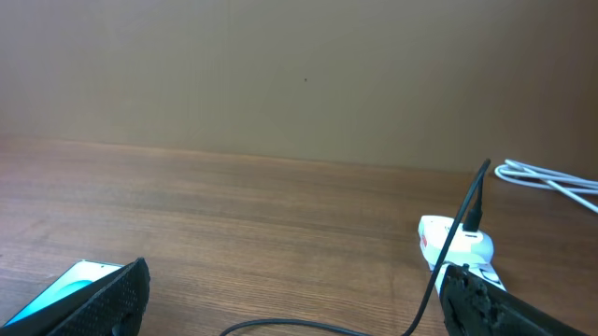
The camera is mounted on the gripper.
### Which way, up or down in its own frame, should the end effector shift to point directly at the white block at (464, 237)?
It's down.

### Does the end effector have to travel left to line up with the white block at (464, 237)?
No

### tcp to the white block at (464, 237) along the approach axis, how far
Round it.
About 20 cm along the axis.

